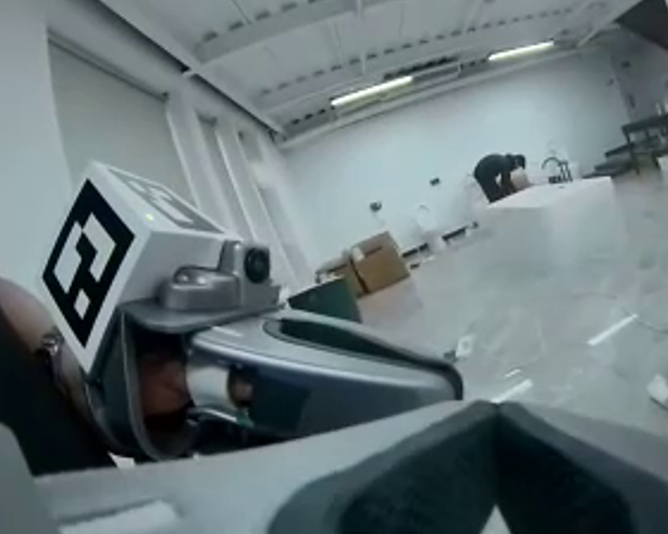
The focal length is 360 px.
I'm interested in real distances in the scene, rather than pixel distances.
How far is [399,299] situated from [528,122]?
3061 millimetres

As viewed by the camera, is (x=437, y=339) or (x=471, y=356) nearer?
(x=471, y=356)

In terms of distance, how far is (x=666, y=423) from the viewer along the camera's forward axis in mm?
834

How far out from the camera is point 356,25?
11.478ft

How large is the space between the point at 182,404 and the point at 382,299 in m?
4.219

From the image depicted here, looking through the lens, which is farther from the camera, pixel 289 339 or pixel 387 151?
pixel 387 151

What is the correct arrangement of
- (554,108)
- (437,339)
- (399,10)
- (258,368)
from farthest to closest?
(554,108) > (399,10) > (437,339) > (258,368)

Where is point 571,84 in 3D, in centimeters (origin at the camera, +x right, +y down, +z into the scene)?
(318.8, -267.2, 395.0)

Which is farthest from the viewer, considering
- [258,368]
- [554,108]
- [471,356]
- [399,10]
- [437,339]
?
[554,108]

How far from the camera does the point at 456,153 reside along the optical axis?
4.636 m

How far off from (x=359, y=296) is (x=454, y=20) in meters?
3.820

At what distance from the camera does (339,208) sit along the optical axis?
517.4cm

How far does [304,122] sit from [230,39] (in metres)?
2.248

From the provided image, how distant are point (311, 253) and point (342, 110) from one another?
2.031 meters

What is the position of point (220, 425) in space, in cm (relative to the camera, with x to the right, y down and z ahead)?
(-5.3, 6.9, 16.8)

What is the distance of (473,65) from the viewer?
14.195ft

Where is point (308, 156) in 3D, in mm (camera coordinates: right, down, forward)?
(-399, -1516, 5133)

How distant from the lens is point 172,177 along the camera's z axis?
2.846 metres

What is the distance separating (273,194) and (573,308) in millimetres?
3890

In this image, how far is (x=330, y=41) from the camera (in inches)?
146.87

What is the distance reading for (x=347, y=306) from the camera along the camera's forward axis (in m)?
2.829

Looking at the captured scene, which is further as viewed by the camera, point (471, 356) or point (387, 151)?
point (387, 151)

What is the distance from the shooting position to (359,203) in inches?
201.05
